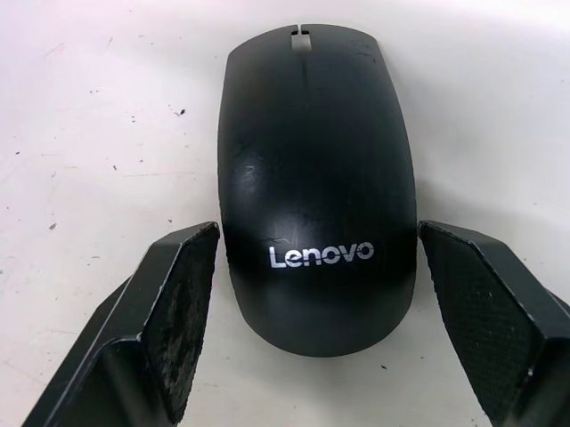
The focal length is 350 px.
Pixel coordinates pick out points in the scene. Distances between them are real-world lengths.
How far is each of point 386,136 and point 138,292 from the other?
0.078 m

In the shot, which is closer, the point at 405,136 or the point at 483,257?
the point at 483,257

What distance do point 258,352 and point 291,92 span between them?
7.8 centimetres

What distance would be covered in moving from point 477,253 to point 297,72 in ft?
0.241

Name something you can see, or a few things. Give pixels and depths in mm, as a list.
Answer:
- mouse cover (318,178): 92 mm

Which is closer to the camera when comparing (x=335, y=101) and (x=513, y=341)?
(x=513, y=341)

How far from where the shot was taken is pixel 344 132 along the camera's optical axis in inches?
3.86

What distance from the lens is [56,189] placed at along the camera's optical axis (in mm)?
124

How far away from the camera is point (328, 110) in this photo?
101 millimetres

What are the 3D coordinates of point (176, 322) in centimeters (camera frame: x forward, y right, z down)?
(6.8, -2.1, 2.2)

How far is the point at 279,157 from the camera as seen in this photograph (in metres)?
0.096

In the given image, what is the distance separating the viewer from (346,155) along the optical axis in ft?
0.312

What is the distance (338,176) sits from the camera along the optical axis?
0.093m

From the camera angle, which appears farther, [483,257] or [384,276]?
[384,276]

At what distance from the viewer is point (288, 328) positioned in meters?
0.091

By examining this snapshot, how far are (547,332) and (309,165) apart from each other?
0.201ft

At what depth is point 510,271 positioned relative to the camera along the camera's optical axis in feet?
0.213

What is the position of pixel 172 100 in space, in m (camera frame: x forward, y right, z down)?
(0.135, -0.043, -0.042)
